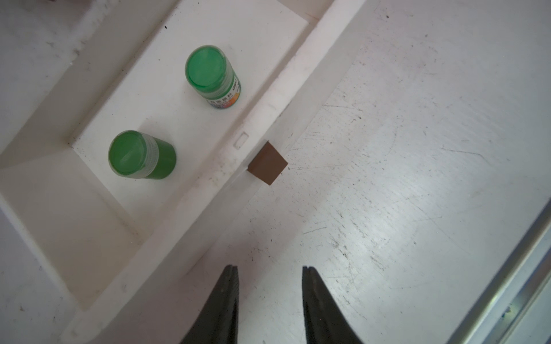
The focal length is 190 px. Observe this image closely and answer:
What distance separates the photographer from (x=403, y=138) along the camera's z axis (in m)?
0.160

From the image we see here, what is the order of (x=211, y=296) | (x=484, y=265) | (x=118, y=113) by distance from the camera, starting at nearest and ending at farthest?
(x=211, y=296) → (x=484, y=265) → (x=118, y=113)

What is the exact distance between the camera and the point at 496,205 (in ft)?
0.482

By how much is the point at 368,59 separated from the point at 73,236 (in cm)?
25.7

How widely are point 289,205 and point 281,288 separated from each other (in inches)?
2.52

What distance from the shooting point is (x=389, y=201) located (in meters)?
0.156

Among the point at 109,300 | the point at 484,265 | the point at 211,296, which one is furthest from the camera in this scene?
the point at 484,265

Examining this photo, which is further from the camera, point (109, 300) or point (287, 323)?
point (287, 323)

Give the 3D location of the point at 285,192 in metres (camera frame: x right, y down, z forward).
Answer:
(0.008, 0.019, 0.167)

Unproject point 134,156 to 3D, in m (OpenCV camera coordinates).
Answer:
(-0.101, -0.008, 0.137)

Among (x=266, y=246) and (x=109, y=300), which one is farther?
(x=266, y=246)

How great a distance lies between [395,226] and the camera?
6.06 inches

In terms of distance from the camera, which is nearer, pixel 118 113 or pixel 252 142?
pixel 252 142

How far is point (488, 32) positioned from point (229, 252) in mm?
280

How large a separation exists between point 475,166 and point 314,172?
0.412 feet

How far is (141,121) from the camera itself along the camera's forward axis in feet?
0.620

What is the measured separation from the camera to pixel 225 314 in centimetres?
6.9

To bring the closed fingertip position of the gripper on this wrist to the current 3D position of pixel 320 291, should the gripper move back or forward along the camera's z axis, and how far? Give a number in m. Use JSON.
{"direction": "back", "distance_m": 0.020}

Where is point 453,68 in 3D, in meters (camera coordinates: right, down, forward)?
(0.149, -0.079, 0.161)

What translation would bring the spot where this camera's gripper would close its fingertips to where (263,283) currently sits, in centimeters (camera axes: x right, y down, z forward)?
(-1.0, 3.9, 6.6)

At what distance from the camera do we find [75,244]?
0.404ft

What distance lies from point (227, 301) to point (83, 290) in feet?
0.318

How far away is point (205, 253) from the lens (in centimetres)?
17.0

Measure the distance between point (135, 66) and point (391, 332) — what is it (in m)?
0.319

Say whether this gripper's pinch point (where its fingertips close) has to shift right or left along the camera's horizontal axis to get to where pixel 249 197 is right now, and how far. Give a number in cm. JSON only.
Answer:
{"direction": "left", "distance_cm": 2.2}

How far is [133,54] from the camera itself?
195 millimetres

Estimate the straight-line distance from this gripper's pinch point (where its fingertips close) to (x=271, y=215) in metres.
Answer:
0.072
